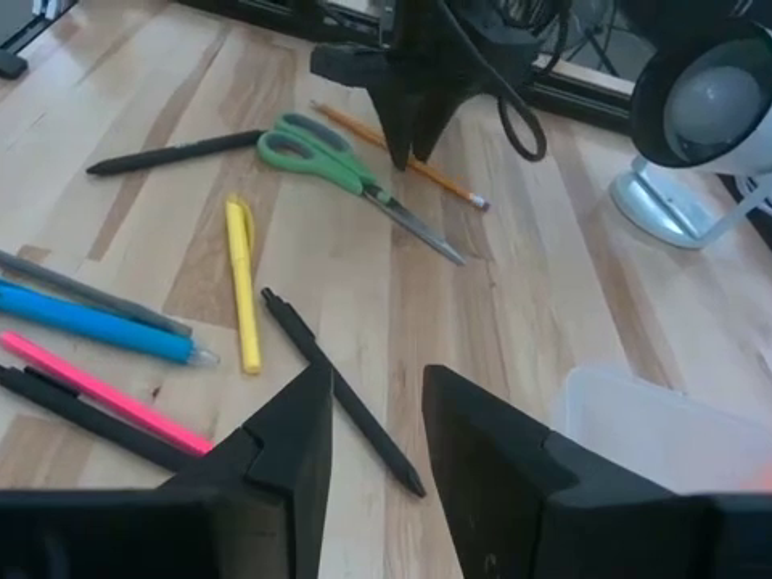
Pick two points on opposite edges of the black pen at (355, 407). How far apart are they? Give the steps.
Physical span ≈ 14.5 cm
Edges: (264, 288), (424, 496)
Span in pixels = √((424 − 264)² + (496 − 288)²) = 262 px
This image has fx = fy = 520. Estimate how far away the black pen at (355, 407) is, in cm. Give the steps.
Depth = focal length × physical span / span in pixels = 520 × 14.5 / 262 = 28.8 cm
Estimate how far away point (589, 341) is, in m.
0.367
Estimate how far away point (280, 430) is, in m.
0.074
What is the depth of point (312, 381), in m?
0.095
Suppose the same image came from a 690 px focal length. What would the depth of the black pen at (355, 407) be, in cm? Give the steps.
Depth = focal length × physical span / span in pixels = 690 × 14.5 / 262 = 38.2 cm
